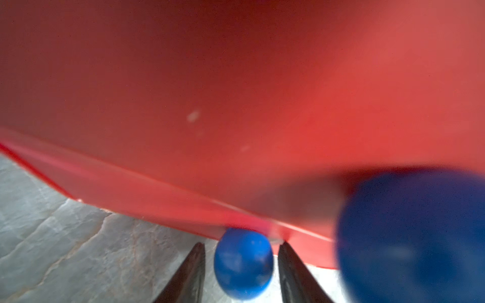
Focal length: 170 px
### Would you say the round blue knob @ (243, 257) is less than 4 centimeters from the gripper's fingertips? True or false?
true

